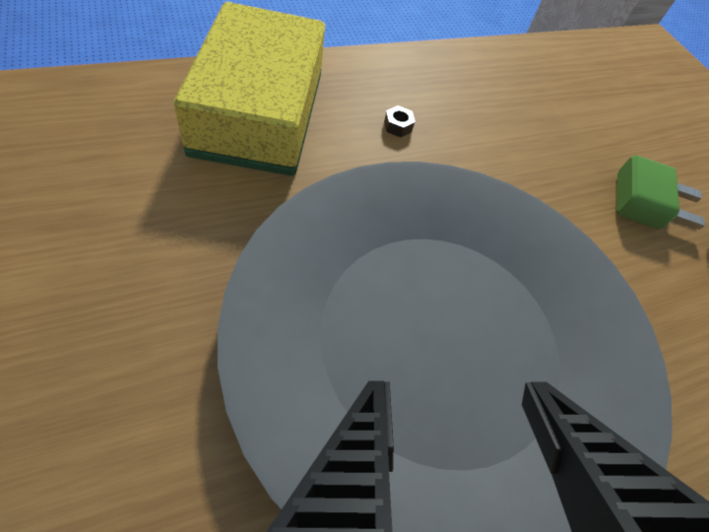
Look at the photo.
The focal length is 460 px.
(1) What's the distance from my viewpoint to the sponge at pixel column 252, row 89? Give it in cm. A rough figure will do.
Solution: 23 centimeters
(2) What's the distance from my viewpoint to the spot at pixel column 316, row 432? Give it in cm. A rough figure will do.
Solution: 17 centimeters
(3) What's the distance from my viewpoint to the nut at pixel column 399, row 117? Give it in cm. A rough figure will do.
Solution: 29 centimeters
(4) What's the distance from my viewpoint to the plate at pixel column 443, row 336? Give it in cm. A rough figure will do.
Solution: 21 centimeters
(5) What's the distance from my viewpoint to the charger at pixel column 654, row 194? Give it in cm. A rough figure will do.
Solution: 26 centimeters
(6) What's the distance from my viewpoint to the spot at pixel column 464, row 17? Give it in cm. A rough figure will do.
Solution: 160 centimeters
